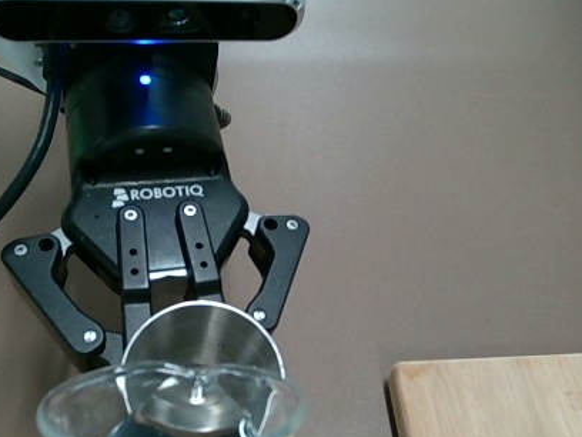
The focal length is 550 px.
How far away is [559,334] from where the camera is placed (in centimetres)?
33.0

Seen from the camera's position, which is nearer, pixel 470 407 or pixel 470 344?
pixel 470 407

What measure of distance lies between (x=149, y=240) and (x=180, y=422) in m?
0.089

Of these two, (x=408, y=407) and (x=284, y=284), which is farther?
(x=408, y=407)

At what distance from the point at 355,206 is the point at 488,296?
0.334ft

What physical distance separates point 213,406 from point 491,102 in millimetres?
403

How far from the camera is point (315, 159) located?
411 mm

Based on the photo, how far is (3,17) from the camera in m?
0.158

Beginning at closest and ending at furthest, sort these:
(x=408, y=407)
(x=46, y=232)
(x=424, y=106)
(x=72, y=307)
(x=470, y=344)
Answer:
(x=72, y=307) → (x=408, y=407) → (x=470, y=344) → (x=46, y=232) → (x=424, y=106)

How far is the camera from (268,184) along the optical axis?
0.392 m

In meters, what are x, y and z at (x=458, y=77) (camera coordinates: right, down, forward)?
(0.137, -0.115, 0.481)

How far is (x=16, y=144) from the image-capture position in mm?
403

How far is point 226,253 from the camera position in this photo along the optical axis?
0.209m

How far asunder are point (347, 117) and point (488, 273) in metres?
0.163

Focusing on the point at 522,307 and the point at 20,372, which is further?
the point at 522,307

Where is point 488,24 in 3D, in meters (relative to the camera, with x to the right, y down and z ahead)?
(0.178, -0.174, 0.534)

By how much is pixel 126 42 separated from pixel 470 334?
24.8cm

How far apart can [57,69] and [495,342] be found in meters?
0.270

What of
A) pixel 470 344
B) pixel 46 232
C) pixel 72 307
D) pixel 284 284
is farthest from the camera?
pixel 46 232

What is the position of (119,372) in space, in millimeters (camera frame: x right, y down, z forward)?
(-42, 38, 131)

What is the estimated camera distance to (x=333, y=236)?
366 mm

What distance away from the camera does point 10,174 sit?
0.384 metres

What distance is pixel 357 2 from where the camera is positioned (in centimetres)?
54.9
